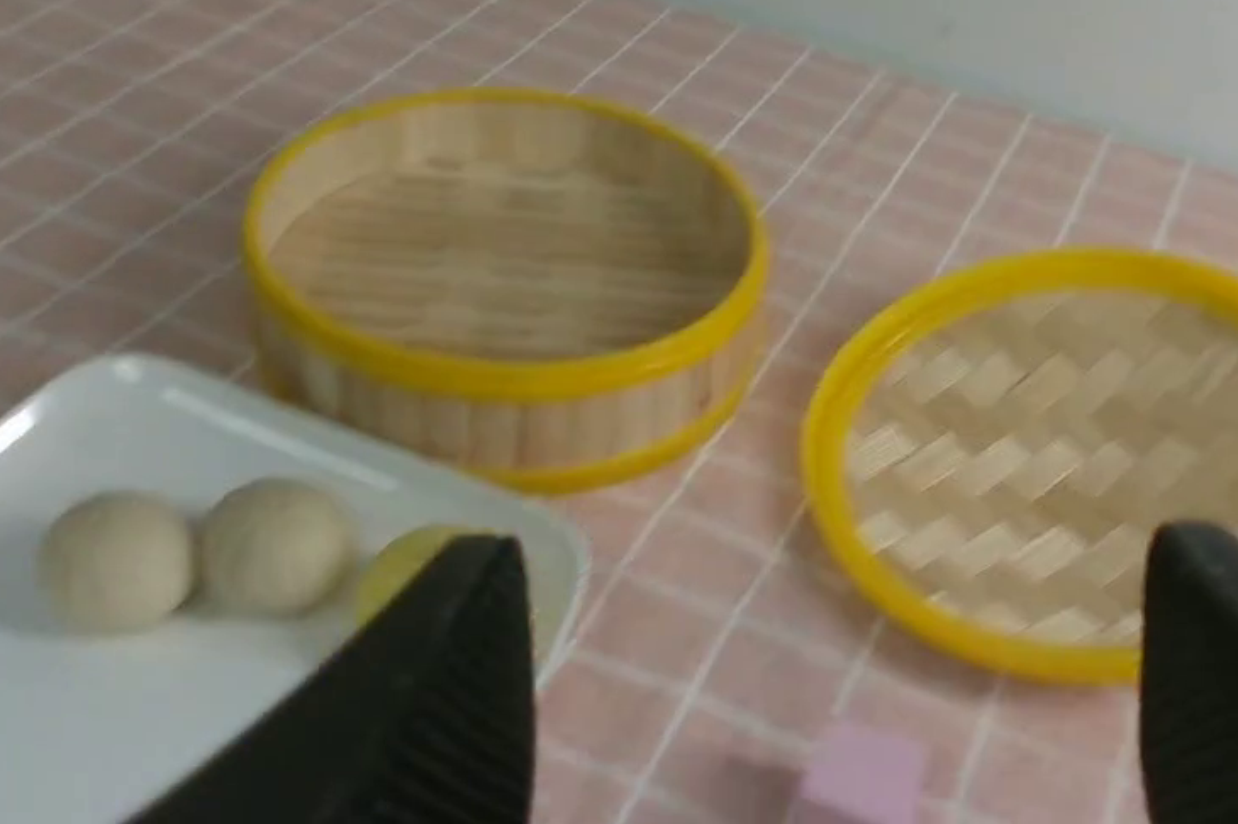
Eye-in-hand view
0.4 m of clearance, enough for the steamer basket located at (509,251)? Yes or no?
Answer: Yes
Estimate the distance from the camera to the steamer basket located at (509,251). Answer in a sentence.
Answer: Seen from the camera, the steamer basket located at (509,251) lies at a depth of 0.717 m.
